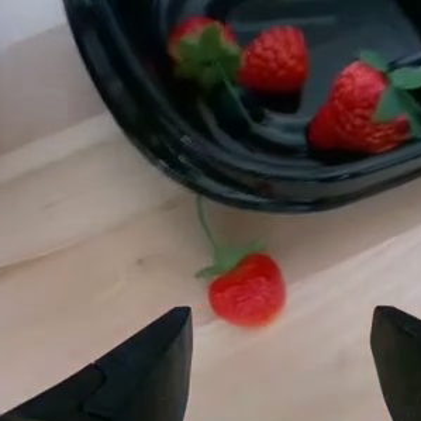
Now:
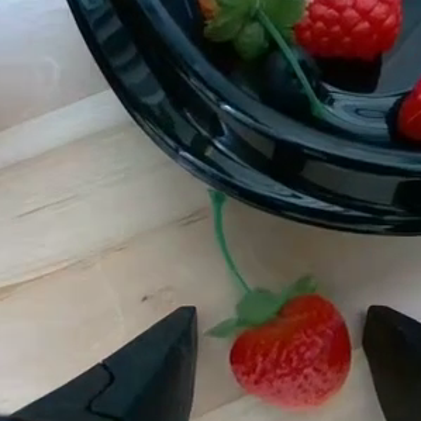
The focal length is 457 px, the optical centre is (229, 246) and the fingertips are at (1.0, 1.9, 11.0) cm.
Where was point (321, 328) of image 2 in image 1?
[266, 273]
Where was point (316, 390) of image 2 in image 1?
[265, 312]
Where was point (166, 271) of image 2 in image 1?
[154, 242]
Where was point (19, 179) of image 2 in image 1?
[40, 181]
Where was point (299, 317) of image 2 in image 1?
[251, 266]
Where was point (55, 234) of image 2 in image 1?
[70, 219]
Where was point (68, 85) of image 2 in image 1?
[75, 108]
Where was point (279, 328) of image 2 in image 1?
[239, 273]
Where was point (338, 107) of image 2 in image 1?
[271, 125]
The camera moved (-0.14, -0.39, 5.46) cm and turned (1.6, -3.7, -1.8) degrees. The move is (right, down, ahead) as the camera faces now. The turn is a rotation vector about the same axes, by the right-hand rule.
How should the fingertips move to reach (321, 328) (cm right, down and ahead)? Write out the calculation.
Match in image 1: (266, 273)
Lens distortion: small
Corrected for the turn = (266, 273) rotated by (-1.6, 3.7, 1.8) degrees = (295, 288)
Shift in y = 288 - 328 = -40 px
Pixels from centre = 288 - 246 = 42 px
Depth = (focal length * move down - pixels from centre * move ahead) / shift = (457 * (-0.39) - 42 * 5.46) / (-40) = (-178.23 - 229.32) / (-40) = -407.55 / (-40) = 10.2 cm
Right of the camera = (x - centre x) * depth / focal length = (321 - 229) * 10.2 / 457 = 2.1 cm
Down from the camera = (y - centre y) * depth / focal length = (328 - 246) * 10.2 / 457 = 1.8 cm
Offset = (right, down, depth) - fingertips = (2.1, 1.8, 10.2) - (1.0, 1.9, 11.0) = (1.1, -0.1, -0.8) cm
Between the fingers? yes
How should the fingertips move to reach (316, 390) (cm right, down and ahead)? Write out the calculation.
Match in image 1: (265, 312)
Lens distortion: small
Corrected for the turn = (265, 312) rotated by (-1.6, 3.7, 1.8) degrees = (293, 327)
Shift in y = 327 - 390 = -63 px
Pixels from centre = 327 - 246 = 81 px
Depth = (focal length * move down - pixels from centre * move ahead) / shift = (457 * (-0.39) - 81 * 5.46) / (-63) = (-178.23 - 442.26) / (-63) = -620.49 / (-63) = 9.8 cm
Right of the camera = (x - centre x) * depth / focal length = (316 - 229) * 9.8 / 457 = 1.9 cm
Down from the camera = (y - centre y) * depth / focal length = (390 - 246) * 9.8 / 457 = 3.1 cm
Offset = (right, down, depth) - fingertips = (1.9, 3.1, 9.8) - (1.0, 1.9, 11.0) = (0.9, 1.2, -1.2) cm
Between the fingers? yes
